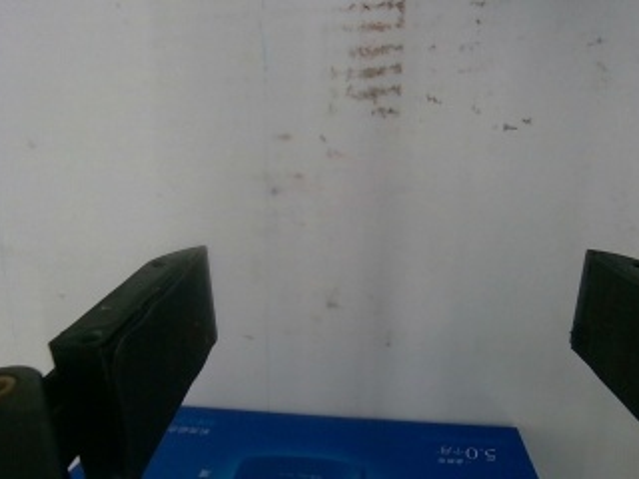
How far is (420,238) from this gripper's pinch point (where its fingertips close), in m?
0.142

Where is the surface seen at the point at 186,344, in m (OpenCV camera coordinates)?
(-0.025, 0.020, 0.085)

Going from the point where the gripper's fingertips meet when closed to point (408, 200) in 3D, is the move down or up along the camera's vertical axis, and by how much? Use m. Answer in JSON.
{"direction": "up", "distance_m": 0.030}

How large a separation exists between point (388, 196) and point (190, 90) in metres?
0.130

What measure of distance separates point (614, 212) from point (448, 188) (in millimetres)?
92

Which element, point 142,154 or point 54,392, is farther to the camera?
point 142,154

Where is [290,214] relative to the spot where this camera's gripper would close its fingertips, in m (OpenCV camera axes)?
(-0.034, -0.022, 0.147)

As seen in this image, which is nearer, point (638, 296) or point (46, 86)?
point (638, 296)

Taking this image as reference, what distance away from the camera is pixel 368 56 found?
23.6 cm

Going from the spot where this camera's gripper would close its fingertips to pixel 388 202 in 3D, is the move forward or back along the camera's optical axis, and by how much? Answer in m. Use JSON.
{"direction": "forward", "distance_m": 0.135}

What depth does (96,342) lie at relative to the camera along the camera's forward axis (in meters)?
0.064

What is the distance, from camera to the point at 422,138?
239 mm

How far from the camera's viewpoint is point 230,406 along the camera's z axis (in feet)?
0.949

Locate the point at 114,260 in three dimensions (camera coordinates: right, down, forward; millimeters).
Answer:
(-130, 13, 285)

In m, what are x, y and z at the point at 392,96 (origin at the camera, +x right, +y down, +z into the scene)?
(0.041, -0.079, 0.238)

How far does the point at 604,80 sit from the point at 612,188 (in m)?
0.058

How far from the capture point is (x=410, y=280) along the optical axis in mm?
254

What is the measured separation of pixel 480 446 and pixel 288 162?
0.649ft

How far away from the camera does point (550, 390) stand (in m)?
0.252

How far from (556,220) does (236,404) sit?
8.98 inches

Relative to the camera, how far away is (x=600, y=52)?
0.709 feet

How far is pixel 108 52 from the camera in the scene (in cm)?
26.0

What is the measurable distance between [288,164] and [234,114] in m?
0.042

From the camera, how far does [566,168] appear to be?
22.9 cm

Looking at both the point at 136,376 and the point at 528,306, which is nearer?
the point at 136,376

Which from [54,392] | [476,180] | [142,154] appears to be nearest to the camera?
[54,392]

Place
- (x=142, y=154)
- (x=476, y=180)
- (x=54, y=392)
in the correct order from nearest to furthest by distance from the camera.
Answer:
(x=54, y=392) < (x=476, y=180) < (x=142, y=154)
